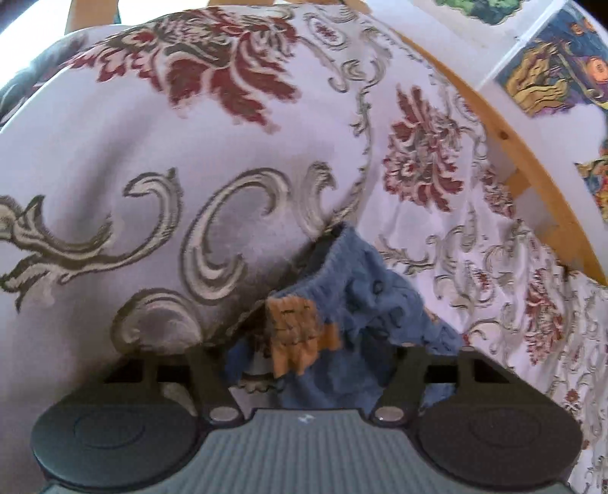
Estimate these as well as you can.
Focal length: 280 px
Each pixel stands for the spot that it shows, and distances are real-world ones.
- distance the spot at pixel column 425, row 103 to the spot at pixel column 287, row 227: 28.6 centimetres
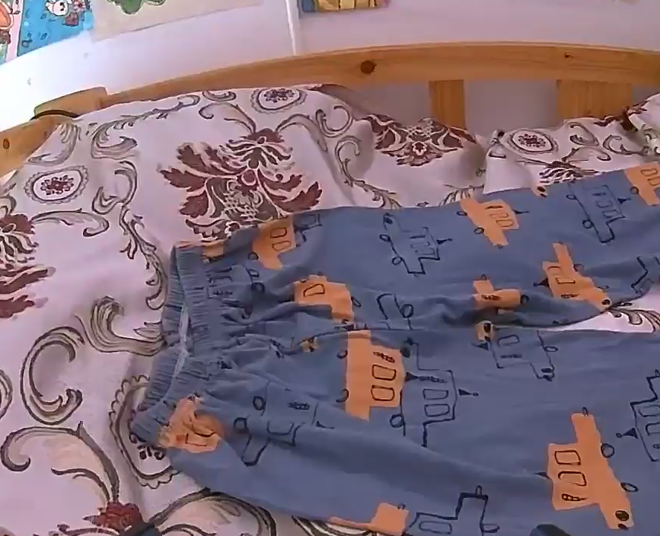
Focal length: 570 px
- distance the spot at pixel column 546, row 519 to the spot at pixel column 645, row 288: 27.5 centimetres
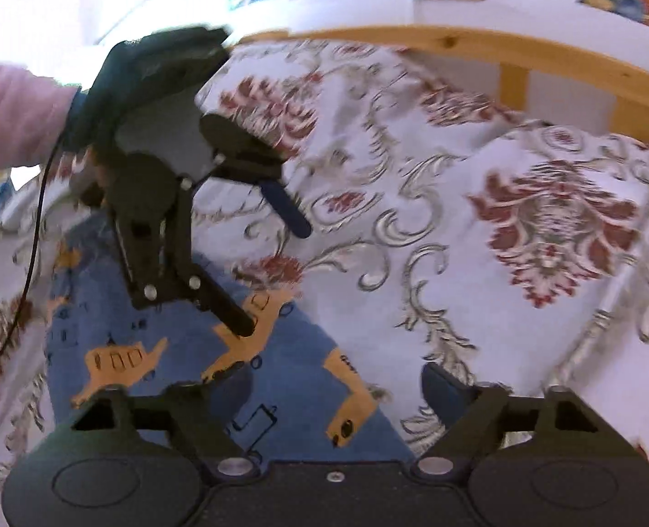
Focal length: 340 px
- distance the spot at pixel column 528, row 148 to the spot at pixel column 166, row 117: 35.7 centimetres
